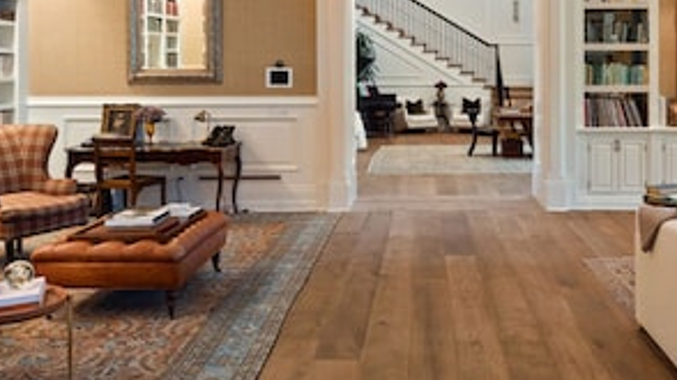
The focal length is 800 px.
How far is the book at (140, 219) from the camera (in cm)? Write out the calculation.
Opposite edges: (104, 222), (168, 216)
Physical span ≈ 36.8 cm
Span in the image = √((168 - 104)² + (222 - 216)²) = 64 px
Distance = focal length · physical span / span in the image = 800 · 36.8 / 64 = 460.0 cm
